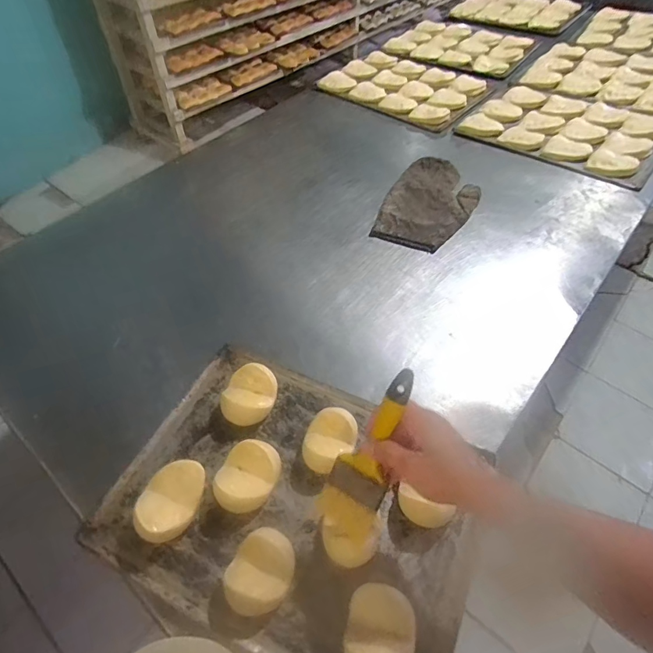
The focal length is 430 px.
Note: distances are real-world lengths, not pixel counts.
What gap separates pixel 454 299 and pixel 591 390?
3.293 ft

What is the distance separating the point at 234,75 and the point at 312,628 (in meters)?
2.577

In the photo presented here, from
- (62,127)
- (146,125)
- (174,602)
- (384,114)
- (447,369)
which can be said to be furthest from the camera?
(146,125)

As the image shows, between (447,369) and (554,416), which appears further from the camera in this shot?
(554,416)

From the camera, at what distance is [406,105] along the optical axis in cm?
119.6

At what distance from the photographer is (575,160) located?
996mm

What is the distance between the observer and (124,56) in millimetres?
2162

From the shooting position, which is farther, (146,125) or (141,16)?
(146,125)

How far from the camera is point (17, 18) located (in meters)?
1.886

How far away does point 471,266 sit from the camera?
2.641 ft

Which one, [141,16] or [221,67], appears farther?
[221,67]

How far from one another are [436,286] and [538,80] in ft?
2.950

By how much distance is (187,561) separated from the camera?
509mm

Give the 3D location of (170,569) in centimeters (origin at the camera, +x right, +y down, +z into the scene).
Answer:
(-18.4, 28.7, 50.3)

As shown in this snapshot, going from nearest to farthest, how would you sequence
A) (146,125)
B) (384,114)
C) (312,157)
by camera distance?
1. (312,157)
2. (384,114)
3. (146,125)

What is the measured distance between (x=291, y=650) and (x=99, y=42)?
8.825 feet

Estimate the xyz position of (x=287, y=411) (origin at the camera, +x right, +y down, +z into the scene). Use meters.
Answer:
(-0.059, 0.126, 0.636)

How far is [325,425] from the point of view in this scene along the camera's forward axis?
58.4cm

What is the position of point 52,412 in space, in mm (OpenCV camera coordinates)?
(-406, 128, 633)

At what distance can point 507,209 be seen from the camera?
86.6cm

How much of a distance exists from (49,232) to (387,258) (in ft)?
2.381

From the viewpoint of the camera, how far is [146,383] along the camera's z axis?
2.187 ft

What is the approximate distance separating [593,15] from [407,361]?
62.39 inches
